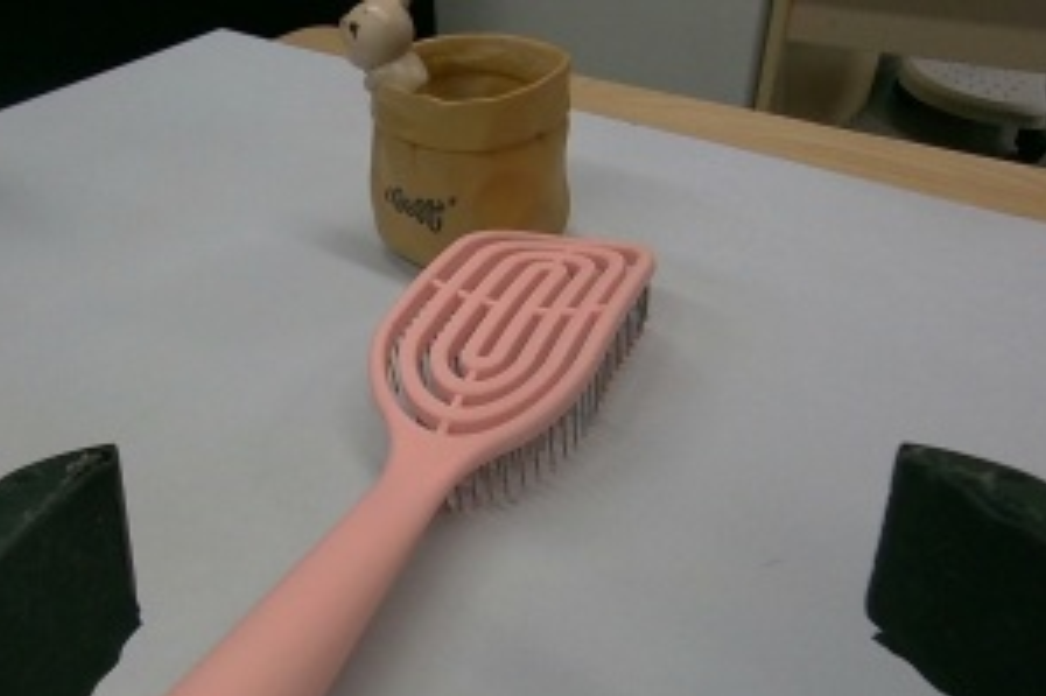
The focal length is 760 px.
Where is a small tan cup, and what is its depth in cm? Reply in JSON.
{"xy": [474, 131], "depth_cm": 26.9}
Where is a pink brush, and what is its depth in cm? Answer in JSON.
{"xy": [509, 330], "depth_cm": 23.7}
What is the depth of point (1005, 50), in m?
1.134
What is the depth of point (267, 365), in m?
0.290
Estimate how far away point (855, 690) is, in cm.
17.5
